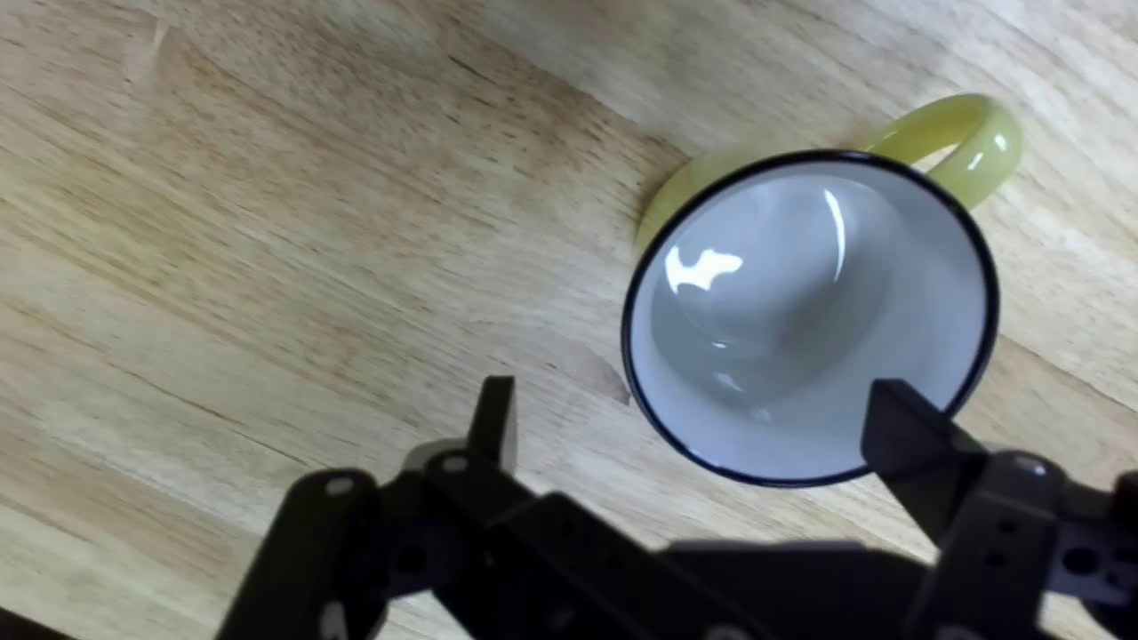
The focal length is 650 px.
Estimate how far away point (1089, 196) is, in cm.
23.7
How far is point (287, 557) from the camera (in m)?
0.092
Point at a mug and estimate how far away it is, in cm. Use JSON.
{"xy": [815, 287], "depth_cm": 24.8}
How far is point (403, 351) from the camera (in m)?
0.278
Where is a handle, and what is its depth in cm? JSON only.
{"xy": [965, 121], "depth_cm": 18.0}
